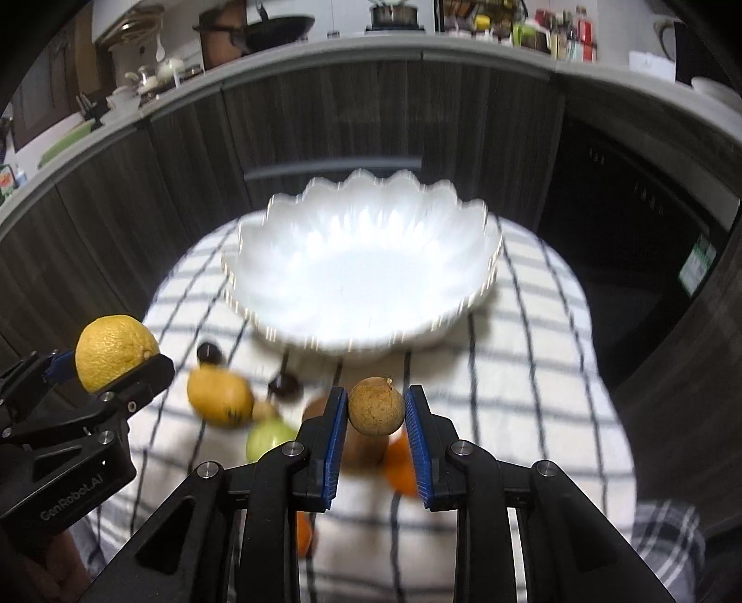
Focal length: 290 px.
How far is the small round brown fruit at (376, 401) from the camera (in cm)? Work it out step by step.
Real span ≈ 2.5 cm
Edge pixels: (376, 376), (376, 436)
Span in pixels = 436 - 376 = 60 px
Distance from the camera = focal length × real span / span in pixels = 290 × 2.5 / 60 = 12.1 cm
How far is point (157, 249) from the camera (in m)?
0.86
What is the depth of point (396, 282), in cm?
31.3
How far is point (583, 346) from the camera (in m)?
0.25
